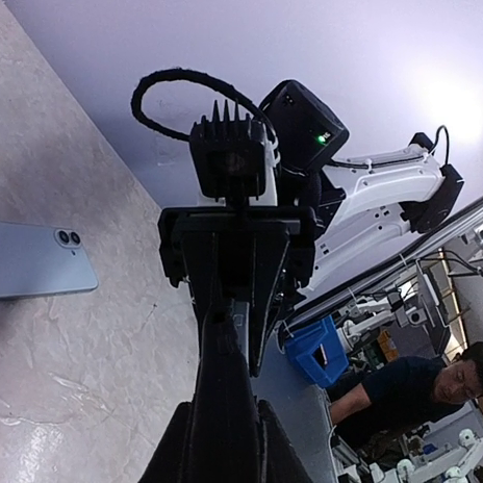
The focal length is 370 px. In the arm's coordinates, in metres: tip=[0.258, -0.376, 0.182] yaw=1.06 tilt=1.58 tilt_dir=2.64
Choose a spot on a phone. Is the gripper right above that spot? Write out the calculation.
Phone: at (20, 261)
Spot straight below the gripper: (221, 415)
Offset right in the picture ≈ -0.053 m
Offset up in the picture ≈ 0.185 m
Picture right, in the arm's axes = (cos(yaw), sin(yaw)) = (cos(1.06), sin(1.06)) = (0.489, 0.872)
Picture up, in the arm's axes = (-sin(yaw), cos(yaw)) = (-0.872, 0.489)
Move = offset right × picture right + offset up × picture up = -0.053 × (0.489, 0.872) + 0.185 × (-0.872, 0.489) = (-0.187, 0.044) m
Goal = tip + move = (0.258, -0.376) + (-0.187, 0.044) = (0.071, -0.332) m
Distance to move = √((-0.187)² + 0.044²) = 0.192 m
Lined up (within 0.02 m)? 0.192 ≥ 0.02, so no
